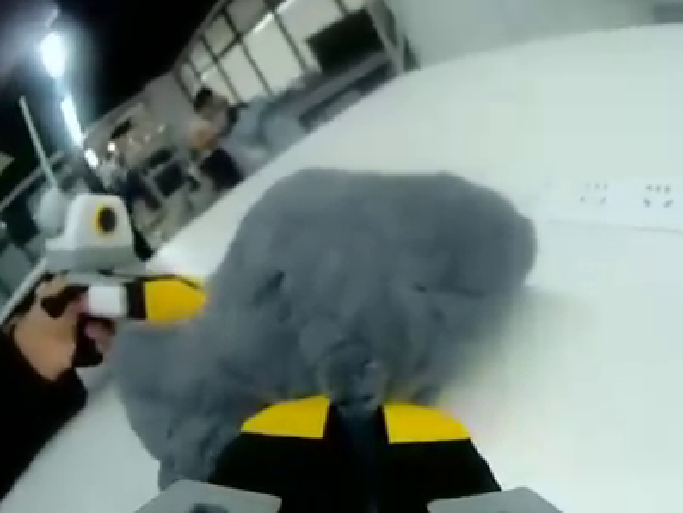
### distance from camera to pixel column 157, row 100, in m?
I'd estimate 5.04 m.

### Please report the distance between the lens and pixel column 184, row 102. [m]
Around 5.30 m.

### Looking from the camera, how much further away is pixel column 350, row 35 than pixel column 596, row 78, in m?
Just about 2.80 m.

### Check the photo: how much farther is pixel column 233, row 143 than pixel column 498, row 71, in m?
Roughly 1.90 m.

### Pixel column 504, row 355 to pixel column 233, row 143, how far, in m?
2.62 m

